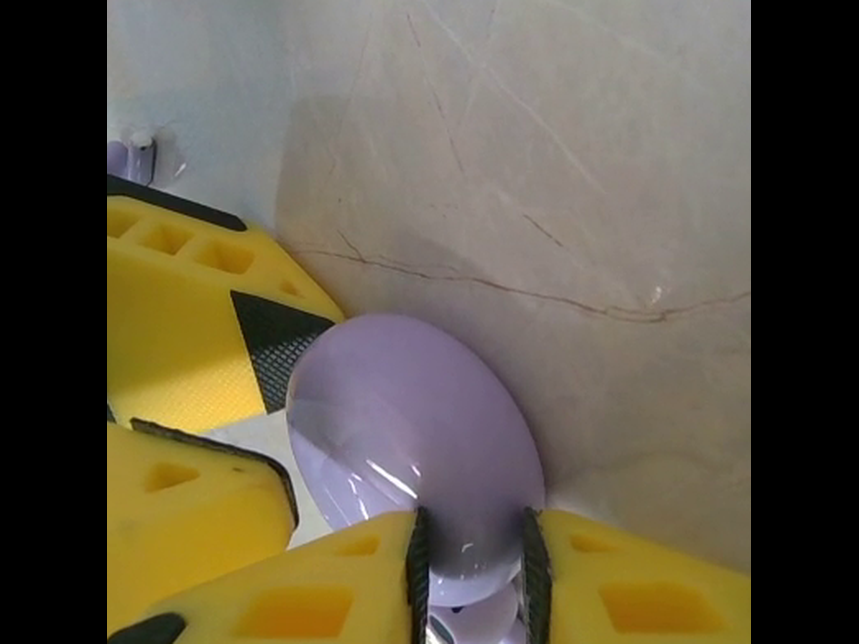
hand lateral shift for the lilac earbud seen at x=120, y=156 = left: 10.1 centimeters
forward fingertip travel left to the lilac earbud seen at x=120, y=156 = 11.4 centimeters
